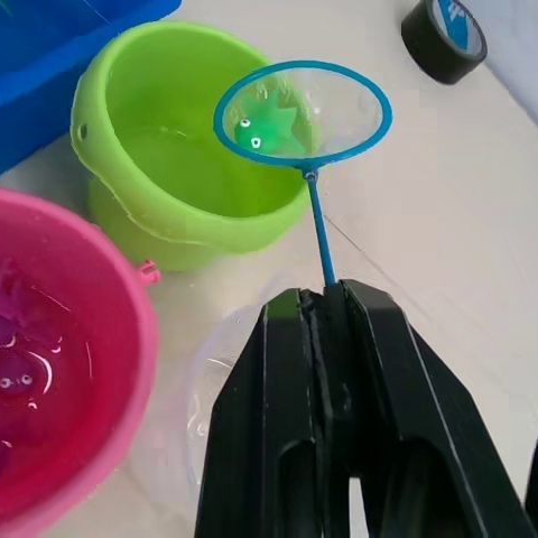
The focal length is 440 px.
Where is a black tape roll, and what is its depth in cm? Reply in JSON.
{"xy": [443, 38], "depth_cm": 45.4}
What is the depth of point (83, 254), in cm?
16.4
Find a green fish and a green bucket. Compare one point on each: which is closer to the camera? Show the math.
Green fish: pixel (262, 127), depth ≈ 19.4 cm
Green bucket: pixel (176, 146), depth ≈ 26.3 cm
Comparison: 19.4 < 26.3
Closer: green fish
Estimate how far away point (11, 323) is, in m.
0.186
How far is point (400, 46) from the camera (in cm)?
47.5
